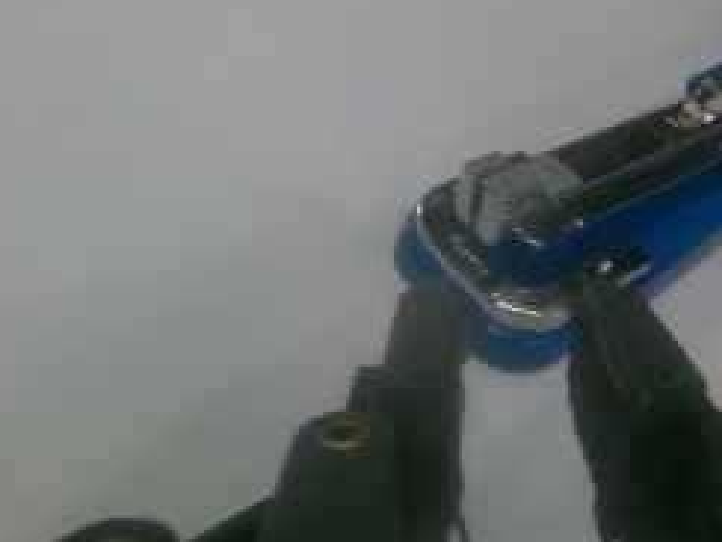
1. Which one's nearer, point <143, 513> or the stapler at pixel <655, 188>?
point <143, 513>
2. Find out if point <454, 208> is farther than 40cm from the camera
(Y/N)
N
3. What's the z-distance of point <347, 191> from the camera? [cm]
20.2cm
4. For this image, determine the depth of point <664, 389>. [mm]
71mm
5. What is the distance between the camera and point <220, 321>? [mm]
169mm
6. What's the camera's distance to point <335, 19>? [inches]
10.8in
